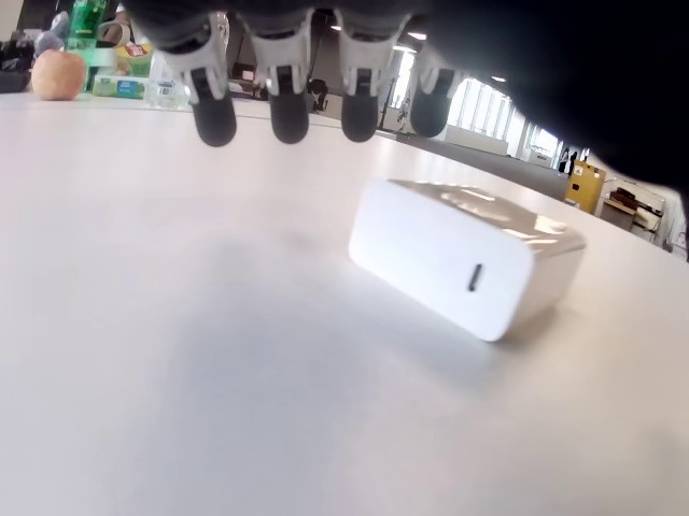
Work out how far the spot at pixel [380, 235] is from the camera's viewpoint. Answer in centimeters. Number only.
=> 14.9
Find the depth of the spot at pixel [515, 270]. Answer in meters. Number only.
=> 0.117
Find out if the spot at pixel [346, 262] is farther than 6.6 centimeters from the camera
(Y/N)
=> Y
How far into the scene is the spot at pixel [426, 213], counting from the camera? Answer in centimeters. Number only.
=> 13.6
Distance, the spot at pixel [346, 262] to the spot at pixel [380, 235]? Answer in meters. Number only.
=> 0.015
